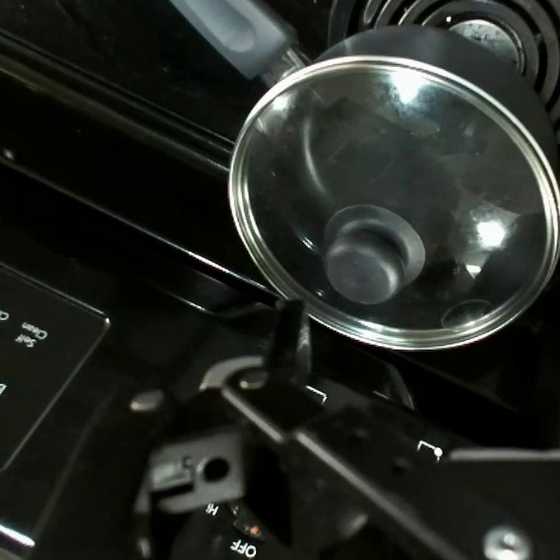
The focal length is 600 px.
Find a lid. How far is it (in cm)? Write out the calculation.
Location: (396, 192)
Edges: (244, 127), (547, 278)
Span in the image = sqrt((547 - 244)^2 + (278 - 127)^2) = 339 px
Real span: about 18.8 cm
Depth = focal length * real span / span in the image = 600 * 18.8 / 339 = 33.3 cm
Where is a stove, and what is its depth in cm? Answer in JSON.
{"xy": [41, 105], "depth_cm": 48.0}
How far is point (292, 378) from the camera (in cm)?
12.5
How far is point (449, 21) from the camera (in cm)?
36.0
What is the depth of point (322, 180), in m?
0.36
